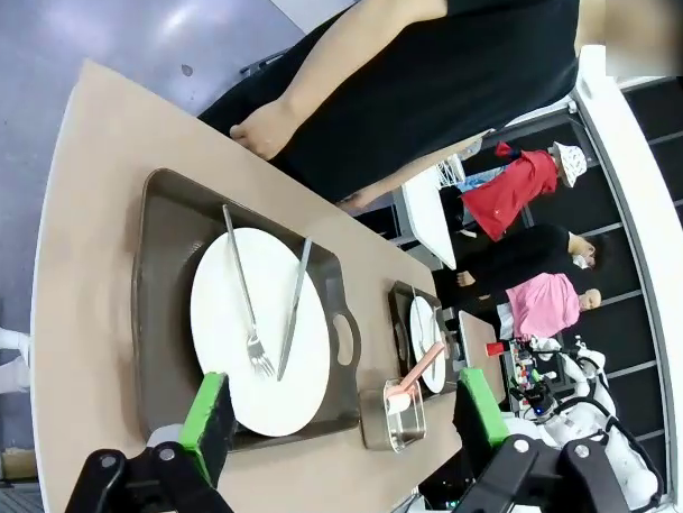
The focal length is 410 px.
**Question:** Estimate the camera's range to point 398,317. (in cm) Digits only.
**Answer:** 89.1

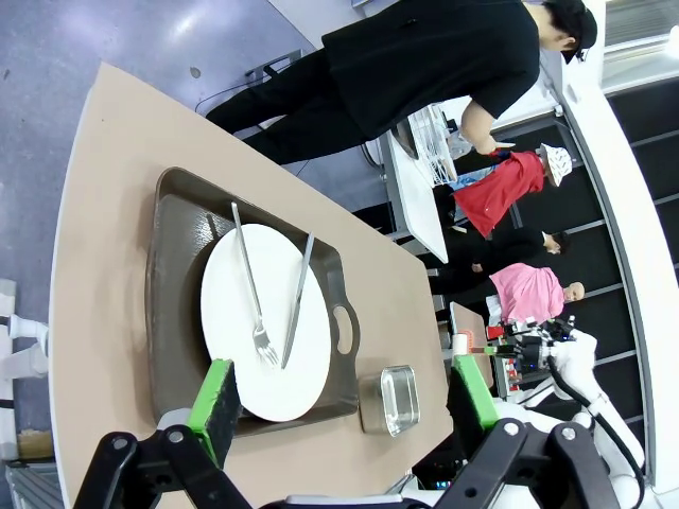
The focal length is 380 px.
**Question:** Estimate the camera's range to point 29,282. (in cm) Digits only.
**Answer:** 89.6

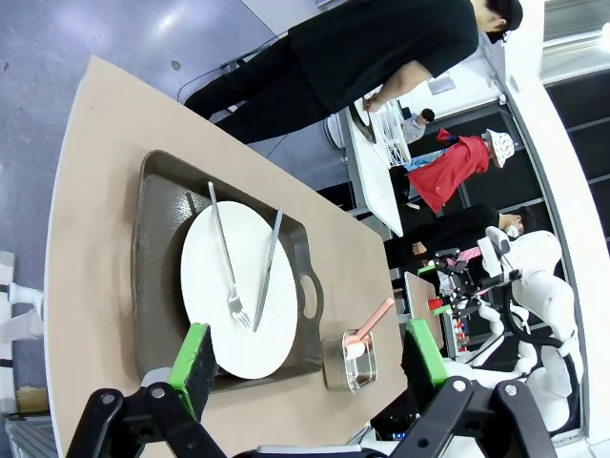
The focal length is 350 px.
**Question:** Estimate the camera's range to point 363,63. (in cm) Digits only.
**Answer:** 105.4

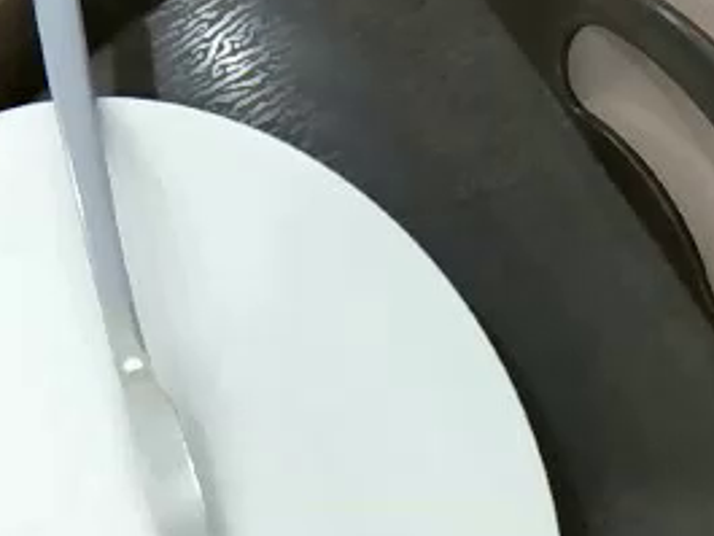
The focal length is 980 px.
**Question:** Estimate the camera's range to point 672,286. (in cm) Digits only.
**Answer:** 22.9

